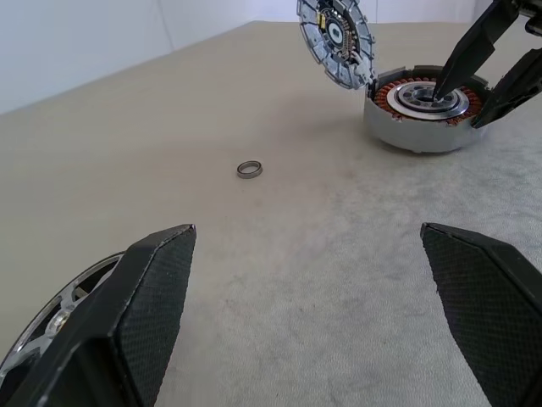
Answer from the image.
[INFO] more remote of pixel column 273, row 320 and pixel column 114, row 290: Pixel column 273, row 320.
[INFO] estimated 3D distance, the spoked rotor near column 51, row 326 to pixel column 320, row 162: 0.192m.
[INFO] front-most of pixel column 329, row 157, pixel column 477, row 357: Pixel column 477, row 357.
